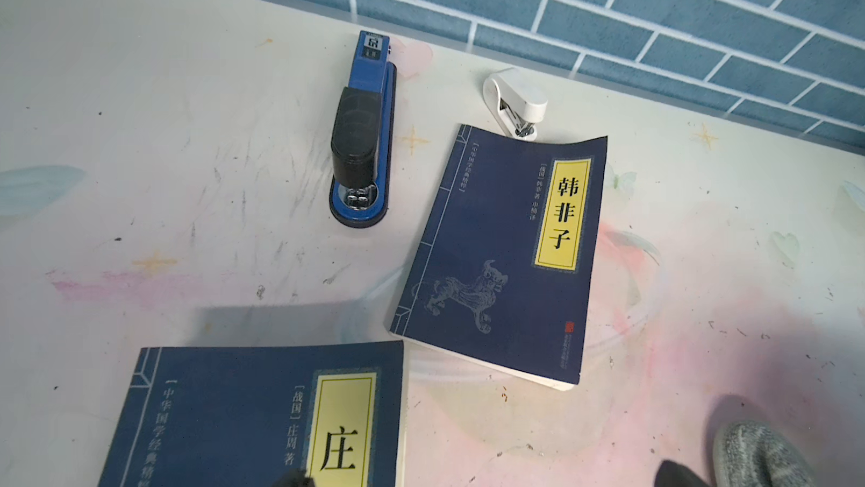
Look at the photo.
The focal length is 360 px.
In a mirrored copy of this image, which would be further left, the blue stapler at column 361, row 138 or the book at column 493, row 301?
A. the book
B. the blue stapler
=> A
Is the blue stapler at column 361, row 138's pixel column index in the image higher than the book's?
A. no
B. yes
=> A
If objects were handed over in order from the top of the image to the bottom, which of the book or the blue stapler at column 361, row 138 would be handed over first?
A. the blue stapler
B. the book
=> A
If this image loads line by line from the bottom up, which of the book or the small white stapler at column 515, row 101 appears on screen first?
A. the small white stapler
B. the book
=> B
